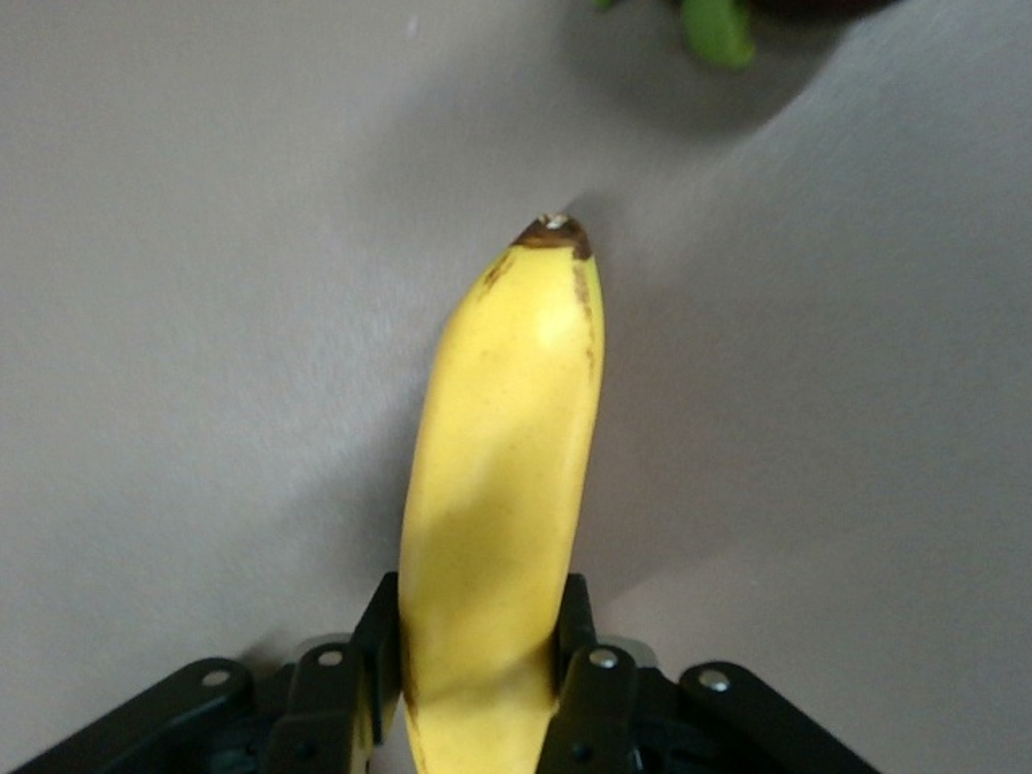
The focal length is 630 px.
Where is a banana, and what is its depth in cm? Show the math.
Pixel: (503, 444)
Edge pixels: (410, 483), (579, 507)
Size in the image = √((579 − 410)² + (507 − 483)²) = 171 px
True size ≈ 3.5 cm
Depth = focal length × true size ÷ size in the image = 630 × 3.5 ÷ 171 = 12.9 cm
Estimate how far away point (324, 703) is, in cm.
9.9
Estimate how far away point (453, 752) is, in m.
0.132
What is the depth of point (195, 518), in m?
0.173
